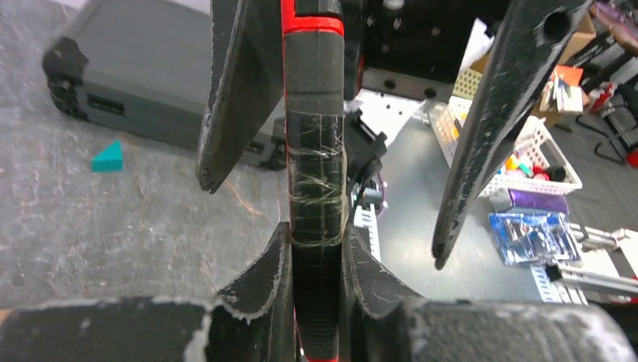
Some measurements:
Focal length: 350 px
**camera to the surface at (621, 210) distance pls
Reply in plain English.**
About 2.74 meters.

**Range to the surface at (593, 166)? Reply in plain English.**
Approximately 3.02 meters.

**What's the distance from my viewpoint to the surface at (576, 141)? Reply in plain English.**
Roughly 3.20 meters from the viewpoint.

